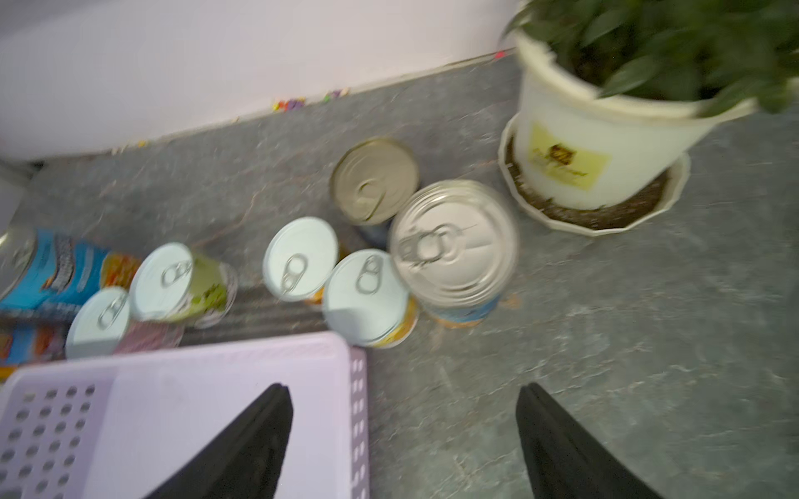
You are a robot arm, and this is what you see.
Depth aside, aligning with the blue silver-topped tin at (454, 242) needs a move of 34mm right and 4mm up.
Counting only the direction the gripper points, the blue silver-topped tin at (454, 242) is ahead of the jaw tips by 106mm.
